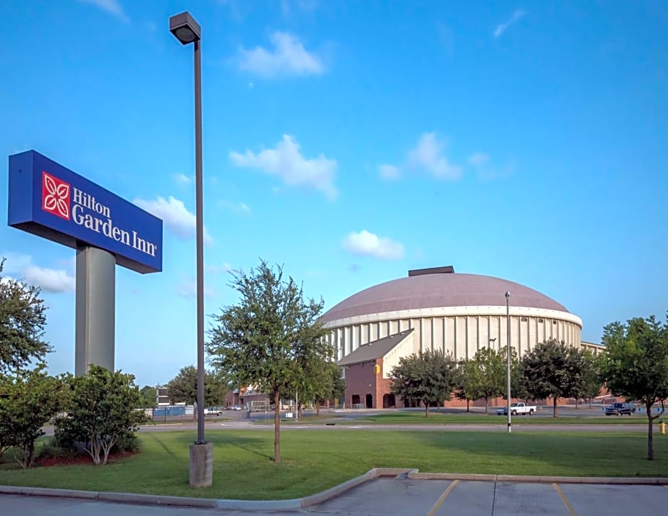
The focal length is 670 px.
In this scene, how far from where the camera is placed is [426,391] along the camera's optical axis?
6675 centimetres

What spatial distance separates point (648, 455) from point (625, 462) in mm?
1720

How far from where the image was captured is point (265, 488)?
14.5 m

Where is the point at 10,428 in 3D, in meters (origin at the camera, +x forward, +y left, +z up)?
(18.27, 8.85, -4.65)

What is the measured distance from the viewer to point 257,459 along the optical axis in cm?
2065

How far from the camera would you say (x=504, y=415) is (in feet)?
213

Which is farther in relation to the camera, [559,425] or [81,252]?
[559,425]

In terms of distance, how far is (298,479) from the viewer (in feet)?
52.1

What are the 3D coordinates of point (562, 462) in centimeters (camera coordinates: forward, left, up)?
(1898, -650, -582)

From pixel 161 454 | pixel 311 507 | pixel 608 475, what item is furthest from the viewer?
pixel 161 454

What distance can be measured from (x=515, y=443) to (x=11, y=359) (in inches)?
817

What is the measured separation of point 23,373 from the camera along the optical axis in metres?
19.3

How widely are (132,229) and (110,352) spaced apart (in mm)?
4586

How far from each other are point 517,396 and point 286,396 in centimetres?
4573

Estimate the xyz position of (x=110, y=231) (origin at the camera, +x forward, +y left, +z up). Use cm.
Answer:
(2264, 758, 88)

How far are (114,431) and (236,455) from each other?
13.7 feet

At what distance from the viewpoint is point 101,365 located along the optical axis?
71.0 feet

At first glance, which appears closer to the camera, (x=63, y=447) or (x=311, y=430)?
(x=63, y=447)

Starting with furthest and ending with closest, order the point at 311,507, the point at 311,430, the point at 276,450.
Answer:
the point at 311,430
the point at 276,450
the point at 311,507

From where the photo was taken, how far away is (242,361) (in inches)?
752

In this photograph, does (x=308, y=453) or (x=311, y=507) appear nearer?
(x=311, y=507)

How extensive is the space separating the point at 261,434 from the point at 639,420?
27886mm

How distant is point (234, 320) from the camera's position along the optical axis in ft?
63.3
